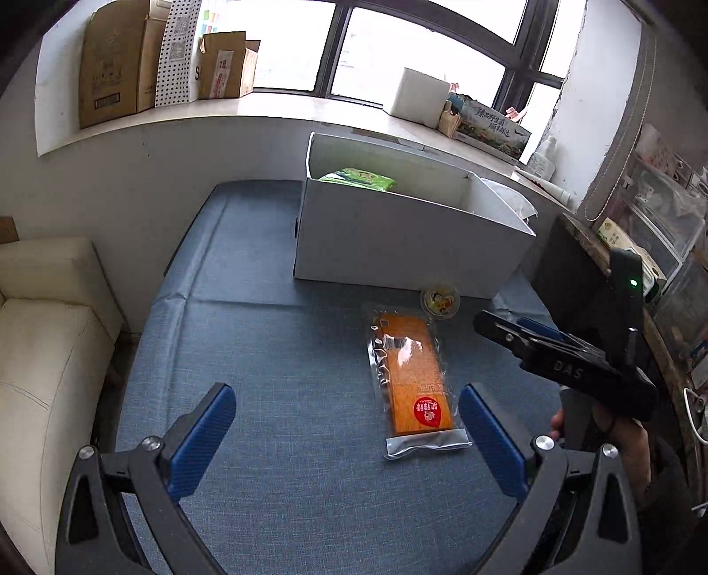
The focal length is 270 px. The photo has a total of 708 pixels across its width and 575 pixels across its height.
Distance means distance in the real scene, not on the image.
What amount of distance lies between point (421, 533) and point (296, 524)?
0.096 m

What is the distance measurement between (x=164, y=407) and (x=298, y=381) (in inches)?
4.66

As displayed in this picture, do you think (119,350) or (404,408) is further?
(119,350)

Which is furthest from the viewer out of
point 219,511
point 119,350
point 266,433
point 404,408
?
point 119,350

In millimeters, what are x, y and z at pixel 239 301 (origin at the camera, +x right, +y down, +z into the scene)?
(-112, -5, 261)

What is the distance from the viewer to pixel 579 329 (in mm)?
1116

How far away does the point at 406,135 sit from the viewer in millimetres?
464

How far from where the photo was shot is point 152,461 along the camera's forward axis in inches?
2.09

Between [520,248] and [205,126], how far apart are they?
0.530m

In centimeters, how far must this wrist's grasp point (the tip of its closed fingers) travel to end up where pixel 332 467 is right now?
9.9

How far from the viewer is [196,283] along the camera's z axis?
10.36 inches

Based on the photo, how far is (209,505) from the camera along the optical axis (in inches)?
5.28

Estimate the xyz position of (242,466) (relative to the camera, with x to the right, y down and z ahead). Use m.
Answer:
(-0.078, 0.116, 0.162)

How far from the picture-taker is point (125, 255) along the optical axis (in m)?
0.500

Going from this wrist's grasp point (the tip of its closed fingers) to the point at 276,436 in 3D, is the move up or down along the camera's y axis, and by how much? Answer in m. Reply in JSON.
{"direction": "down", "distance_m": 0.064}

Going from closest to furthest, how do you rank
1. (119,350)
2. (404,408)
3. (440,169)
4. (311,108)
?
(404,408) < (440,169) < (311,108) < (119,350)

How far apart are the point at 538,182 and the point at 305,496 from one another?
0.921 metres

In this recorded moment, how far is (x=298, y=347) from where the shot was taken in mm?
243

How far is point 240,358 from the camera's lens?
0.221m

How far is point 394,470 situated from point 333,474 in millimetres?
49

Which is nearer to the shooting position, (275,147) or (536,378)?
(536,378)

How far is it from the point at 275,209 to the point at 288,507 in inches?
15.22

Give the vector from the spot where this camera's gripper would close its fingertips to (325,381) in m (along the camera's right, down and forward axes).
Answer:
(-0.020, 0.030, 0.096)

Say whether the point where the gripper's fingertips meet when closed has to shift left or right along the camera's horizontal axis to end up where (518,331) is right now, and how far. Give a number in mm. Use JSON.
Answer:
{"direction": "right", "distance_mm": 121}

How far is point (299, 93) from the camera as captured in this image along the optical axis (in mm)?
721

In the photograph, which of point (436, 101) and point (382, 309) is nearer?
point (382, 309)

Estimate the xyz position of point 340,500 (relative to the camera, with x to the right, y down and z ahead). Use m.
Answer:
(-0.007, 0.141, 0.162)
